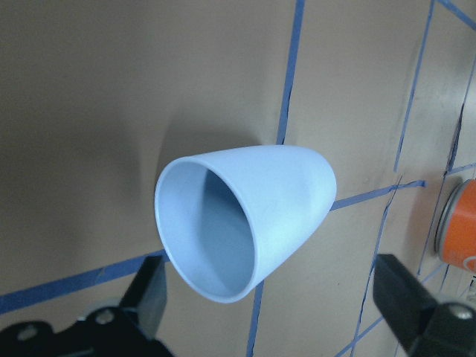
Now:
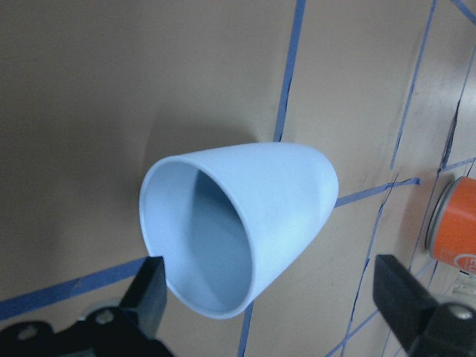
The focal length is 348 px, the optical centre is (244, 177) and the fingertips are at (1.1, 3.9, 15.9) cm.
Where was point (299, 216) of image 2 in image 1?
[298, 210]
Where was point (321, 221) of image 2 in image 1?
[320, 216]
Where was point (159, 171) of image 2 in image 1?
[172, 171]
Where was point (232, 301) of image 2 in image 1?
[237, 287]
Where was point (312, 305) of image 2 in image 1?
[318, 304]
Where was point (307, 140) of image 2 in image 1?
[309, 144]
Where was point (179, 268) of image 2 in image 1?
[191, 259]
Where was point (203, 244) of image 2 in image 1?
[211, 237]
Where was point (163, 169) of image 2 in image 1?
[176, 169]
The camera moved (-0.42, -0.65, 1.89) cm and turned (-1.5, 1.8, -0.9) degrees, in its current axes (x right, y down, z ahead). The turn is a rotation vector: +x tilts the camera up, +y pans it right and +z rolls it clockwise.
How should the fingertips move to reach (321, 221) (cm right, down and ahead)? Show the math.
Same point in image 1: (320, 216)
Lens distortion: small
Corrected for the turn = (320, 216) rotated by (1.5, -1.8, 0.9) degrees = (308, 208)
Parallax in x = 308 - 321 = -13 px
Pixels from centre = 308 - 244 = 64 px
Depth = (focal length · move right - pixels from centre · move ahead) / parallax = (348 · (-0.42) - 64 · 1.89) / (-13) = (-146.16 - 120.96) / (-13) = -267.12 / (-13) = 20.5 cm
Right of the camera = (x - centre x) · depth / focal length = (321 - 244) · 20.5 / 348 = 4.5 cm
Down from the camera = (y - centre y) · depth / focal length = (221 - 177) · 20.5 / 348 = 2.6 cm
From the fingertips = (right, down, depth) - fingertips = (4.5, 2.6, 20.5) - (1.1, 3.9, 15.9) = (3.4, -1.3, 4.6) cm
Would closing now pinch that exact spot? no
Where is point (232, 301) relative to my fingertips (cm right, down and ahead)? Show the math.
Same point in image 1: (237, 287)
Lens distortion: small
Corrected for the turn = (237, 287) rotated by (1.5, -1.8, 0.9) degrees = (225, 277)
Parallax in y = 277 - 301 = -24 px
Pixels from centre = 277 - 177 = 100 px
Depth = (focal length · move down - pixels from centre · move ahead) / parallax = (348 · (-0.65) - 100 · 1.89) / (-24) = (-226.2 - 189) / (-24) = -415.2 / (-24) = 17.3 cm
Right of the camera = (x - centre x) · depth / focal length = (232 - 244) · 17.3 / 348 = -0.6 cm
Down from the camera = (y - centre y) · depth / focal length = (301 - 177) · 17.3 / 348 = 6.2 cm
From the fingertips = (right, down, depth) - fingertips = (-0.6, 6.2, 17.3) - (1.1, 3.9, 15.9) = (-1.7, 2.3, 1.4) cm
Would closing now pinch that exact spot? no
